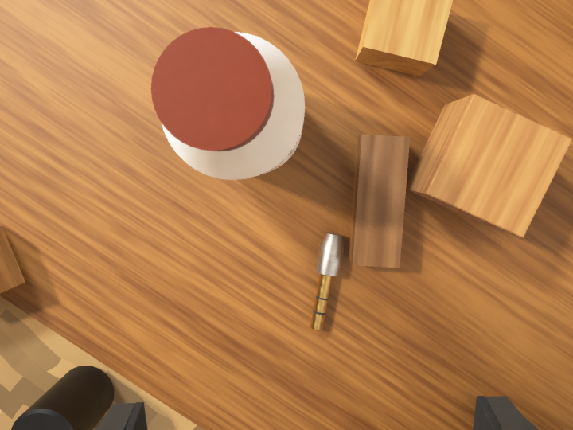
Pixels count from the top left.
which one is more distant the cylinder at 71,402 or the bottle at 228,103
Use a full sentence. Between the cylinder at 71,402 and the bottle at 228,103, the one lying at greater depth is the cylinder.
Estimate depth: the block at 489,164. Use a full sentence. In this image, the depth of the block at 489,164 is roughly 22.6 cm.
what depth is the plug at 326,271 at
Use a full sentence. The z-distance from the camera to the plug at 326,271 is 26.6 cm.
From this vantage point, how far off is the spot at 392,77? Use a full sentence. The spot at 392,77 lies at roughly 26.8 cm from the camera.
